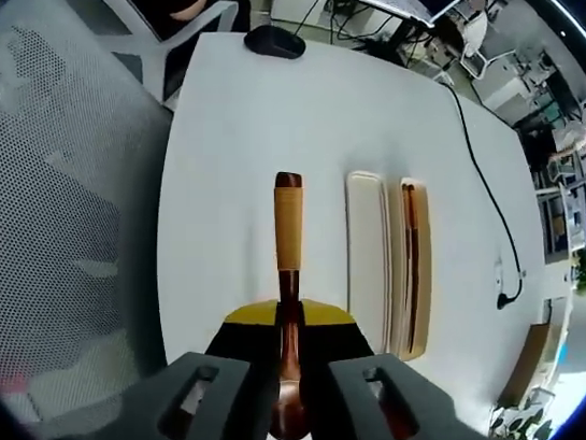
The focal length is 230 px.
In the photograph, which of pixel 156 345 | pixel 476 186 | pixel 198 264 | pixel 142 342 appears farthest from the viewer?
pixel 476 186

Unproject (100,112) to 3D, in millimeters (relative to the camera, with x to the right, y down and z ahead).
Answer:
(-228, -123, 174)

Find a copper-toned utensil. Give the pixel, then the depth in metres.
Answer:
(287, 271), 0.127 metres

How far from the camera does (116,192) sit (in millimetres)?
229

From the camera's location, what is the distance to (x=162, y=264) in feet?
0.67

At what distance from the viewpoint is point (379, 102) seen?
1.069 ft

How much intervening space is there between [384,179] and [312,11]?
6.435ft

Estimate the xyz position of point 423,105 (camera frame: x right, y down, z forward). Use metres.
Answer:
(0.267, -0.222, 0.362)

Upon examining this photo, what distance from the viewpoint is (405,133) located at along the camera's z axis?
12.78 inches

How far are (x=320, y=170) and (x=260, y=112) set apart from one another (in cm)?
10.8

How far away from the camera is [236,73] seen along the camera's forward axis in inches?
10.67

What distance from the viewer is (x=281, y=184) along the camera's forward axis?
133mm

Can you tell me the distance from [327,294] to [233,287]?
10.0cm

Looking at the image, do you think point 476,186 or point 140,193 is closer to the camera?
point 140,193

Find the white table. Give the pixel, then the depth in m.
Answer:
[241, 164], 0.246 m

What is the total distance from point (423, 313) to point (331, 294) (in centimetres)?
13.2

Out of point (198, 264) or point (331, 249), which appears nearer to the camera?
point (198, 264)

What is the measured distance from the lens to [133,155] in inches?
9.99

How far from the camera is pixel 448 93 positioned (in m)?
0.42
